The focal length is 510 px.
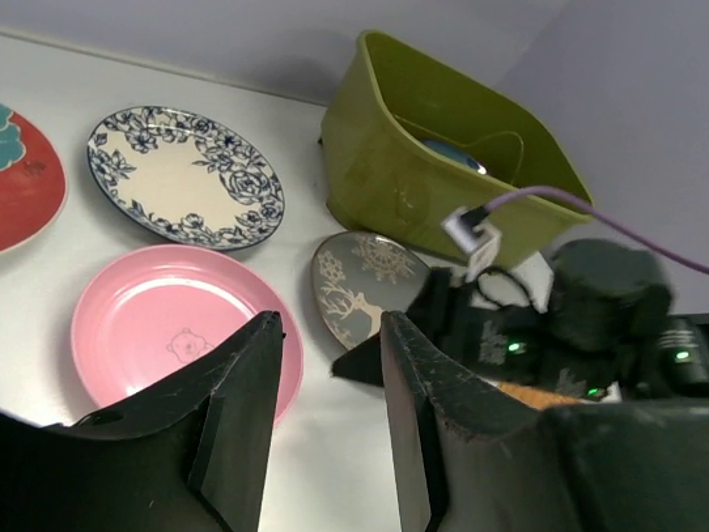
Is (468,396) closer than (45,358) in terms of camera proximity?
Yes

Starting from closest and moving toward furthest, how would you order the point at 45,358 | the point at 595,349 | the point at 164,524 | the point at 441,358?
the point at 164,524, the point at 441,358, the point at 595,349, the point at 45,358

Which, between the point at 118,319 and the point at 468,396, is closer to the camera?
the point at 468,396

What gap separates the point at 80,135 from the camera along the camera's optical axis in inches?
20.98

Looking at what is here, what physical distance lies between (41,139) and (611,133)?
0.820 m

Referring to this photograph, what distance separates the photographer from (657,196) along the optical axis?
31.36 inches

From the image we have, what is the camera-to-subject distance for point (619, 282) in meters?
0.306

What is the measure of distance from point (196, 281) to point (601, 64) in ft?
2.494

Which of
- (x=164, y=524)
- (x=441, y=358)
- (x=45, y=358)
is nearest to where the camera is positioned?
(x=164, y=524)

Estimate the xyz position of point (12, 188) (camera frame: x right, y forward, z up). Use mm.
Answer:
(-295, 433, 67)

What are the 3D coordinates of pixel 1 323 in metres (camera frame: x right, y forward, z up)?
(-0.265, 0.377, -0.043)

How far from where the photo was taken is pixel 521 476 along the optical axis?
0.040m

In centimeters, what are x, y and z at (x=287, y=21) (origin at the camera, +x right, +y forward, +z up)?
(-9.6, 72.1, 34.8)

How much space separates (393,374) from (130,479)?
0.069 metres

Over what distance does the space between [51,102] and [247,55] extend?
11.57 inches

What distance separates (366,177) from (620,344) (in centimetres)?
37.5

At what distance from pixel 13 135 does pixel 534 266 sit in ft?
2.524

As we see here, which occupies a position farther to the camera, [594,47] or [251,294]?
[594,47]

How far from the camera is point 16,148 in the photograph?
45.7cm

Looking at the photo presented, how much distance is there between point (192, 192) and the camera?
557 millimetres

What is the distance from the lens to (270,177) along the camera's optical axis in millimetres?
624

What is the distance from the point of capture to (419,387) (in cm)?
8.8

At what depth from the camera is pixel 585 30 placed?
2.872ft
